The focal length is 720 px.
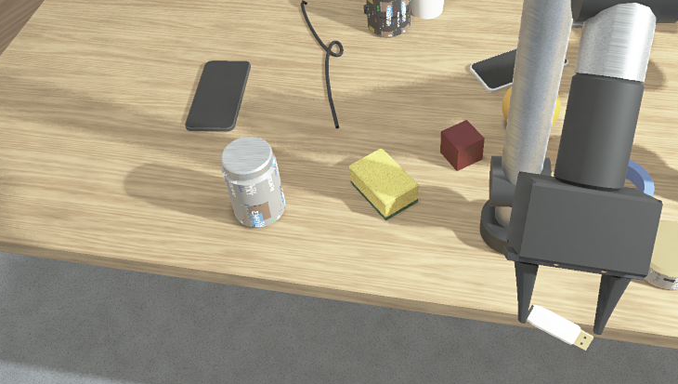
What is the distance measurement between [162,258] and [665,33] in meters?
0.872

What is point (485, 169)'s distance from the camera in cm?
101.9

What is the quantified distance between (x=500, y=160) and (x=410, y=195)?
15.4 cm

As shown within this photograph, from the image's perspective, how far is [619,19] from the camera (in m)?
0.481

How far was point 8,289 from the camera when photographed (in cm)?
169.4

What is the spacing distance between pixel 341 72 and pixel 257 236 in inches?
13.51

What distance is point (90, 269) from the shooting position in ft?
5.619

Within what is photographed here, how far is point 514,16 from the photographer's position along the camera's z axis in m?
1.239

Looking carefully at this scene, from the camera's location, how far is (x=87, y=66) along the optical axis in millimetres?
1239

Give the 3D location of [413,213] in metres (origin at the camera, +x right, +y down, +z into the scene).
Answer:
(0.101, 0.029, 0.979)

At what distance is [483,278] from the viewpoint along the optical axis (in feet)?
2.965

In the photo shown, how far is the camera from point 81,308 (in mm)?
1644

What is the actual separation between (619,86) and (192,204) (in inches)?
26.41

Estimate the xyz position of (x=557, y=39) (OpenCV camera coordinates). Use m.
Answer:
(0.206, -0.143, 0.676)
